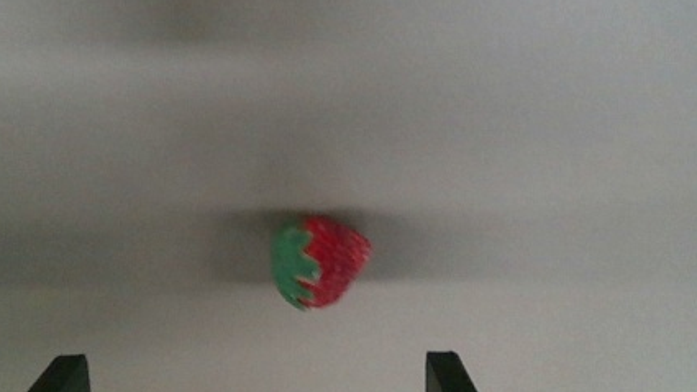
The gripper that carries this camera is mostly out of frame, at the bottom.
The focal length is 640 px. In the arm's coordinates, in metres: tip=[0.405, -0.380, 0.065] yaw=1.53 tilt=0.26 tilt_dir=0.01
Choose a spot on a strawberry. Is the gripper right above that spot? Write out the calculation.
Strawberry: pixel (320, 256)
Where the gripper would land: (265, 262)
Offset right in the picture ~ 0.019 m
Offset up in the picture ~ 0.008 m
Picture right, in the arm's axes = (cos(yaw), sin(yaw)) = (cos(1.53), sin(1.53)) = (0.041, 0.999)
Picture up, in the arm's axes = (-sin(yaw), cos(yaw)) = (-0.999, 0.041)
Move = offset right * picture right + offset up * picture up = 0.019 * (0.041, 0.999) + 0.008 * (-0.999, 0.041) = (-0.007, 0.019) m
Target = tip + move = (0.405, -0.380) + (-0.007, 0.019) = (0.398, -0.361) m
Distance to move = sqrt((-0.007)**2 + 0.019**2) = 0.02025 m
Lined up (within 0.02 m)? 0.02025 >= 0.02, so no
